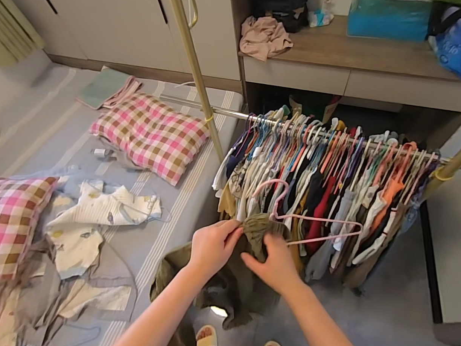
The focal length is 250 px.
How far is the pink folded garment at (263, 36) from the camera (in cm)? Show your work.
Edges: (239, 44), (293, 44)
Real size ≈ 28.6 cm
Size in the image = 293 − 239 = 54 px
Distance = focal length × real size ÷ size in the image = 250 × 28.6 ÷ 54 = 132.4 cm
